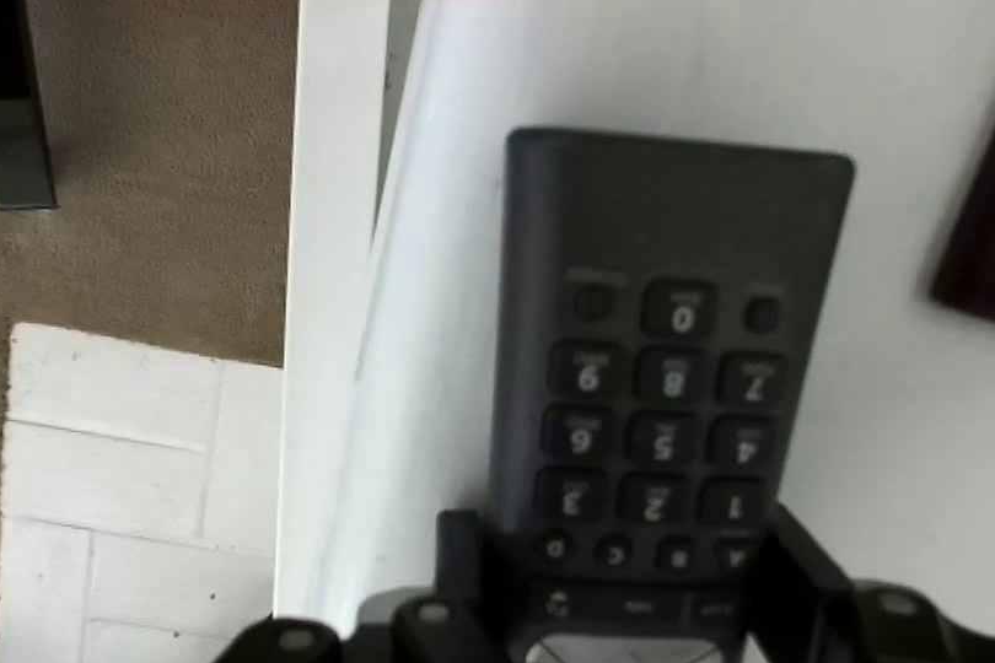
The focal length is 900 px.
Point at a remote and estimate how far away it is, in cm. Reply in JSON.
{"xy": [671, 235], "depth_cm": 12.8}
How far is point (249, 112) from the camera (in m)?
1.300
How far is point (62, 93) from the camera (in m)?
1.256
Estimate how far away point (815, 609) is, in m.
0.133
